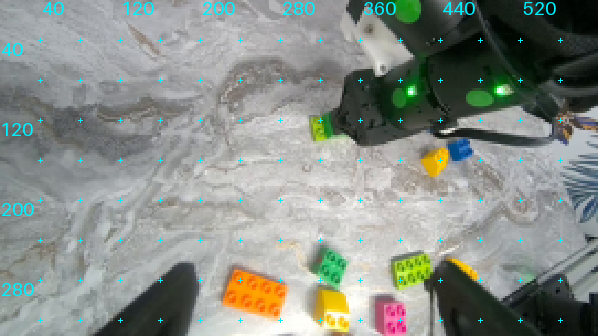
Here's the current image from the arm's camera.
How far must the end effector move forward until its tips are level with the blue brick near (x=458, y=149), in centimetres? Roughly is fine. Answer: ~32 cm.
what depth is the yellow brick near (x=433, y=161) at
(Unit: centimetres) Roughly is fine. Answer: ~41 cm.
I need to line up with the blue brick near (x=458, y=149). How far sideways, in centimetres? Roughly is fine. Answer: Right by 25 cm.
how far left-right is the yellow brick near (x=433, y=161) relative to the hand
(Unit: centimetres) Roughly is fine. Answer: Right by 19 cm.
